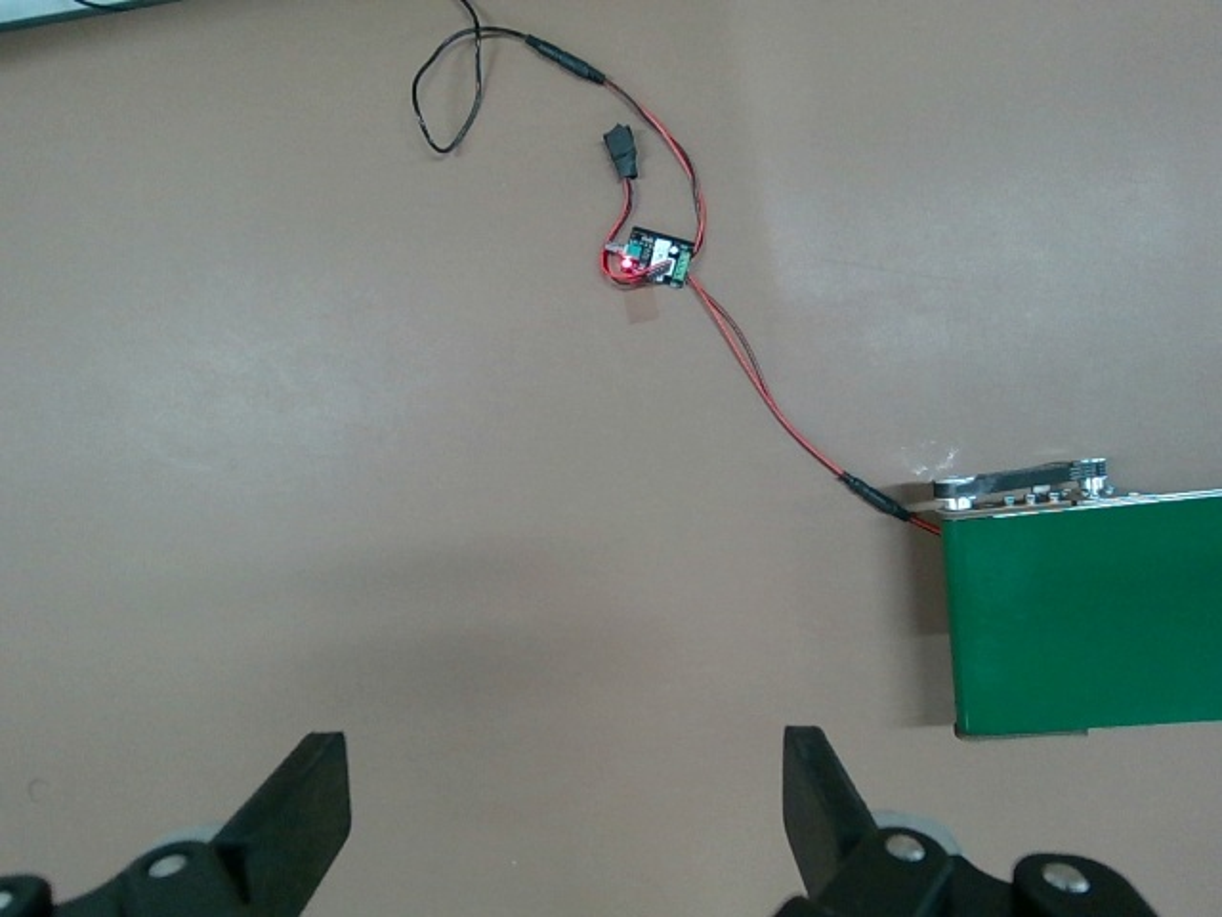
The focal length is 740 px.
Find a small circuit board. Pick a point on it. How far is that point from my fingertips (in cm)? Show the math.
Where the fingertips would meet: pixel (570, 746), depth ≈ 16.4 cm
Small circuit board: pixel (652, 249), depth ≈ 55.2 cm
Ahead = object depth - fingertip depth = 55.2 - 16.4 = 38.8 cm
Right of the fingertips ≈ 3.6 cm
Down from the fingertips ≈ -22.5 cm
Straight-line distance = sqrt(ahead^2 + right^2 + down^2) = sqrt(38.8^2 + 3.6^2 + (-22.5)^2) = 45.0 cm
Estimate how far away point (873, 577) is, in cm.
56.5
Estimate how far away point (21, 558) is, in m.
0.642
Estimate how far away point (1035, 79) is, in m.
0.525
